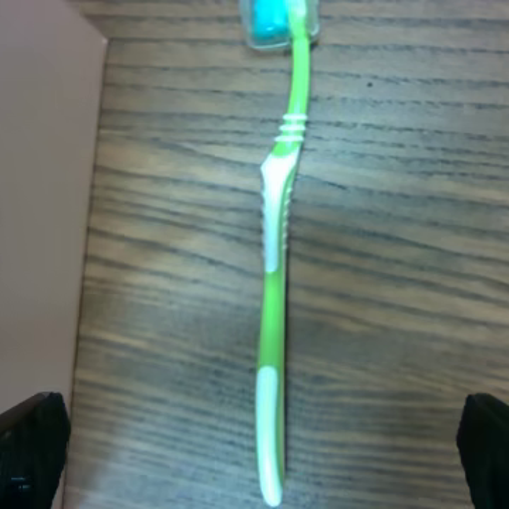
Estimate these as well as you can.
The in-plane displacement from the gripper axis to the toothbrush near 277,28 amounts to 0.3 in right and 3.0 in up.
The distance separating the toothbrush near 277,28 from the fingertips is 4.6 in.
